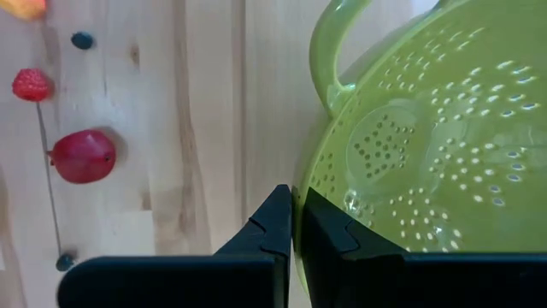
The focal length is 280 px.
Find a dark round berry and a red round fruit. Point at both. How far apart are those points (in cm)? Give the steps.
Dark round berry: pixel (82, 39), depth ≈ 24.3 cm
Red round fruit: pixel (82, 154), depth ≈ 22.8 cm
Difference across the image ≈ 10.2 cm
Depth difference = 24.3 - 22.8 = 1.5 cm
Total distance = √(difference across the image² + depth difference²) = √(10.2² + 1.5²) = 10.3 cm
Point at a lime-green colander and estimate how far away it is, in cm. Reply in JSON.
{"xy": [428, 162], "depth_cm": 16.4}
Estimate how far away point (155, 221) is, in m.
0.292
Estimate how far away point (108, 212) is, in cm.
27.7
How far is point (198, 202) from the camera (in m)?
0.302
